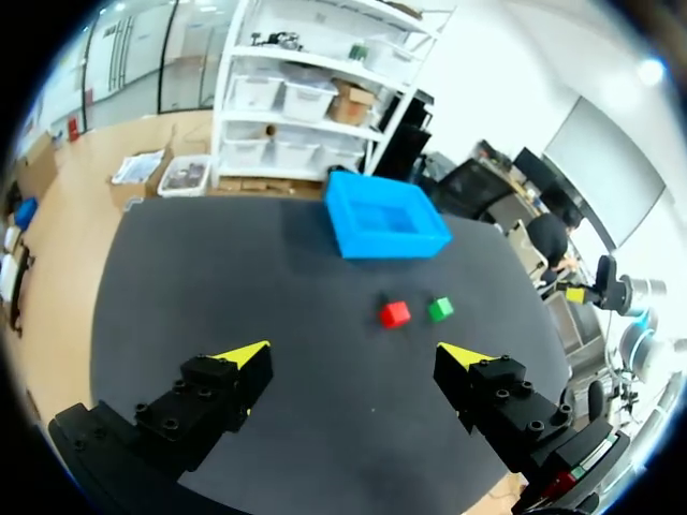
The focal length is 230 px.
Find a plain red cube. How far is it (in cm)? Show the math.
Pixel: (394, 315)
Endpoints: (381, 320), (408, 309)
Span in pixels = sqrt((408 - 381)^2 + (320 - 309)^2) = 29 px
Physical span ≈ 4.4 cm
Distance = focal length * physical span / span in pixels = 230 * 4.4 / 29 = 34.9 cm
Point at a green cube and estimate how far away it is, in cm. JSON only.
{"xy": [440, 308], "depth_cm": 36.7}
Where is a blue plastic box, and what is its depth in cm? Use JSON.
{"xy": [382, 217], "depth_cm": 49.8}
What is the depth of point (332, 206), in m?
0.424
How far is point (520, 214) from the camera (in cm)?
221.7
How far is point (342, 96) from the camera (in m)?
1.104
